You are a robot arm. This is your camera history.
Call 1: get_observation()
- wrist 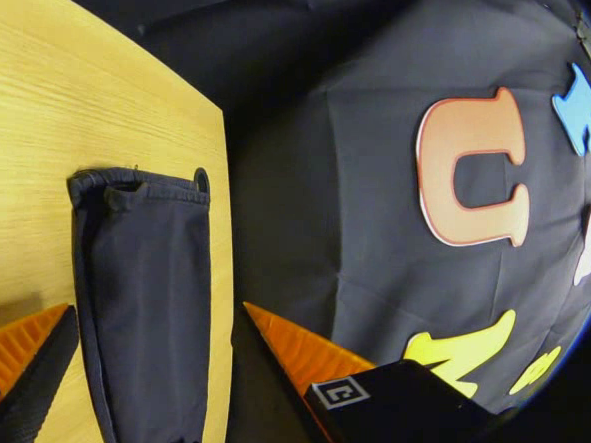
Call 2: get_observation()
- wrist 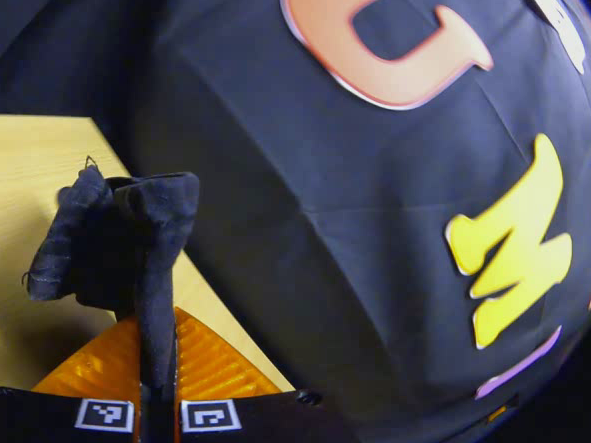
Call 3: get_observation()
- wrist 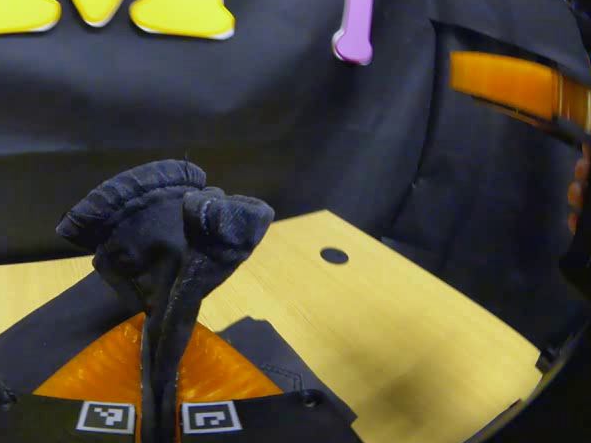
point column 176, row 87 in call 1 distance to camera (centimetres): 28.3
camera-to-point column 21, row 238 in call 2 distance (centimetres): 16.8
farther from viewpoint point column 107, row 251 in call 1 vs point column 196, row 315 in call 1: point column 196, row 315 in call 1
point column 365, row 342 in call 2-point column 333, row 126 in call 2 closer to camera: point column 333, row 126 in call 2
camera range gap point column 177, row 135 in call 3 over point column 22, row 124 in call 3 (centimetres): 14.1
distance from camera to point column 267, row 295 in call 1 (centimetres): 49.1
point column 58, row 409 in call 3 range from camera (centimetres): 5.1
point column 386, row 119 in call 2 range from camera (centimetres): 38.5
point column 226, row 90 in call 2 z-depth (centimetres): 34.9
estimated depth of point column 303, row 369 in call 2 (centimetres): 47.9
